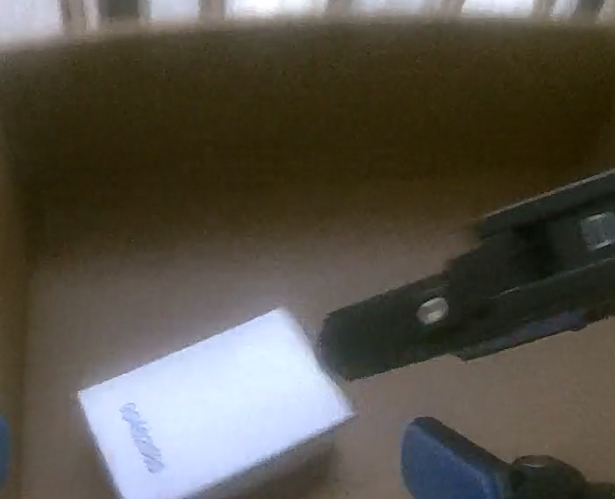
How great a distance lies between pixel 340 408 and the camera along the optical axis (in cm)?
24.5

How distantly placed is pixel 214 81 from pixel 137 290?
0.366ft

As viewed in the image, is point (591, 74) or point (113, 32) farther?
point (591, 74)

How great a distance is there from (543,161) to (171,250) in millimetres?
248

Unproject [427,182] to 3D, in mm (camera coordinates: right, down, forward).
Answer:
(72, -40, 386)

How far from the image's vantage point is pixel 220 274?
327 mm

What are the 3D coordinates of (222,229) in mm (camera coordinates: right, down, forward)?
(-45, -11, 346)

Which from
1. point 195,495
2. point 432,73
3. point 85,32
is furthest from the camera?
point 432,73

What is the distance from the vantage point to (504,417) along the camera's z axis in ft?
0.988

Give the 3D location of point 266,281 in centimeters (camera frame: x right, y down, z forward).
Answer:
(-2.1, 1.6, 32.8)

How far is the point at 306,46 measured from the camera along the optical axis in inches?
12.54

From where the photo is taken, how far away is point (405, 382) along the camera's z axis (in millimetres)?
303

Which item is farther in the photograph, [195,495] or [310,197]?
[310,197]

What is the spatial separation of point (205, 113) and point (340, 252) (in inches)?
3.96

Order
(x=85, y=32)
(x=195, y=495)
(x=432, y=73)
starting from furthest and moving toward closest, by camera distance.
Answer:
(x=432, y=73)
(x=85, y=32)
(x=195, y=495)

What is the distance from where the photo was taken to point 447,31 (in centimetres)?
33.2

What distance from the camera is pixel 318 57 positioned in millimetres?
325

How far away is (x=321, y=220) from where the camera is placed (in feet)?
1.171

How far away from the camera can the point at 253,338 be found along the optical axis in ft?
0.848

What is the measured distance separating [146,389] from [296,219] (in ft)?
0.476

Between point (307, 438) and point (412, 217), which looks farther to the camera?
point (412, 217)

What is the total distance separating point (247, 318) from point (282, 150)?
0.101 metres

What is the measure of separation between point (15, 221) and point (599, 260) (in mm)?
274
